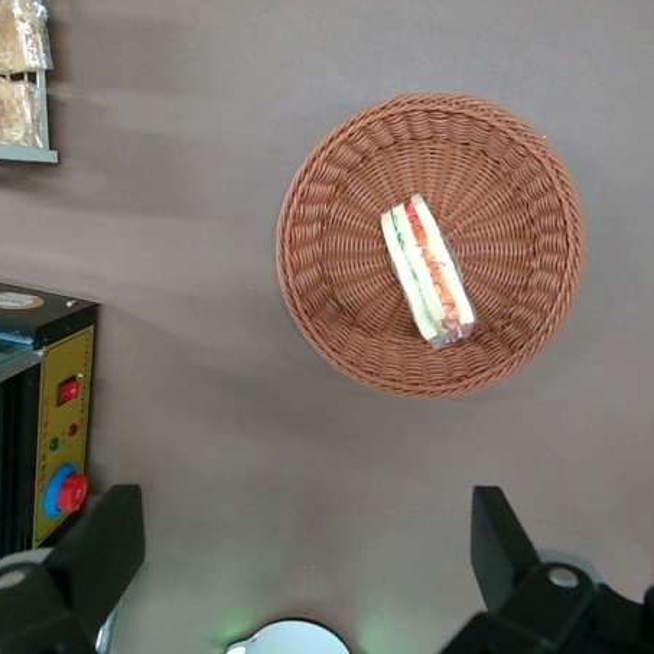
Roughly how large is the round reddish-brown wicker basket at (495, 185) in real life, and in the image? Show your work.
Real size ≈ 28.9 cm
Edge pixels: (277, 245), (582, 245)
Size in the image = 582 - 277 = 305 px
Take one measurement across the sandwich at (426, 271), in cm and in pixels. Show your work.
Real size ≈ 5.0 cm
Edge pixels: (400, 281), (453, 261)
Size in the image = √((453 - 400)² + (281 - 261)²) = 57 px
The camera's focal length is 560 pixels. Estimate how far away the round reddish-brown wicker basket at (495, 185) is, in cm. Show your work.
Distance = focal length · real size / size in the image = 560 · 28.9 / 305 = 53.1 cm
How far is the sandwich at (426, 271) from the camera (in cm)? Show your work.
Distance = focal length · real size / size in the image = 560 · 5.0 / 57 = 49.1 cm
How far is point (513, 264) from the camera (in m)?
0.573
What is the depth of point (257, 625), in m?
0.719
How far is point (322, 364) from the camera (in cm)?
63.1
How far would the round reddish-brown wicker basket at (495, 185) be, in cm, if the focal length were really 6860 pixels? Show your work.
Distance = focal length · real size / size in the image = 6860 · 28.9 / 305 = 650.0 cm
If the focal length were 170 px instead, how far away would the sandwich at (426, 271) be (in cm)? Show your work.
Distance = focal length · real size / size in the image = 170 · 5.0 / 57 = 14.9 cm
